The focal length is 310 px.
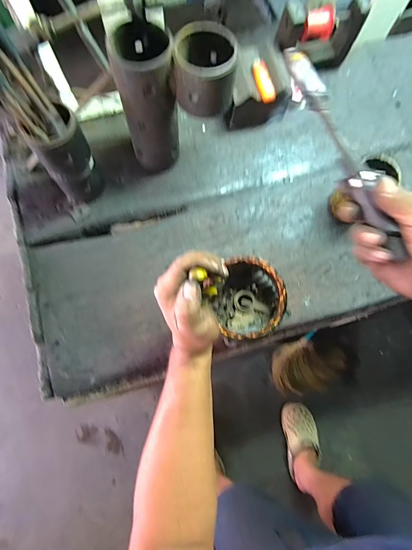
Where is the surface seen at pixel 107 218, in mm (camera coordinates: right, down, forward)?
(-194, -111, 602)

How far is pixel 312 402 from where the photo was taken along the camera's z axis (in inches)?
50.75

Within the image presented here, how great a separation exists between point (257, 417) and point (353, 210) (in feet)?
3.830

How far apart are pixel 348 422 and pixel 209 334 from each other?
4.073ft

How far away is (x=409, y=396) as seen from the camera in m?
1.317

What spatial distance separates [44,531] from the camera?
1144 mm

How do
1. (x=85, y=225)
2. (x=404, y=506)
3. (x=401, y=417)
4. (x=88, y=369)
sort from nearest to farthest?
(x=88, y=369) < (x=85, y=225) < (x=404, y=506) < (x=401, y=417)

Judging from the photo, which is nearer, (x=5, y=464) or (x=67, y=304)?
(x=67, y=304)

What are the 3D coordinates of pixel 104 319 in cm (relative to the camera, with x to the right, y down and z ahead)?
(-18.6, 8.2, 55.9)

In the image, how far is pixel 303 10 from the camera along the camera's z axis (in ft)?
1.784

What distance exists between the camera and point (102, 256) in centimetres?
58.5

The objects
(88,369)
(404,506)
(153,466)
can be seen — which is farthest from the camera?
(404,506)

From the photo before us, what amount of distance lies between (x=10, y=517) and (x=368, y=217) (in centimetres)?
153.7

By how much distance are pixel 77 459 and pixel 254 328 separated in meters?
1.126

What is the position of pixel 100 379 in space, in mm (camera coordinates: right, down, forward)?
(-181, 179, 524)

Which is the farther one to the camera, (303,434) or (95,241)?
(303,434)

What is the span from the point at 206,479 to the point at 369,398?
1242mm

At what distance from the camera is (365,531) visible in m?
0.621

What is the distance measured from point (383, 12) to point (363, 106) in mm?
310

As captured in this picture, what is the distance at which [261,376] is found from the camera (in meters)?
1.319

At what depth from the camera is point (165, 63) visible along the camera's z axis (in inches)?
16.32

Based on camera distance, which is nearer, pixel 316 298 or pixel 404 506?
pixel 316 298

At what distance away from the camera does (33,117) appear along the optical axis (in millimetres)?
435
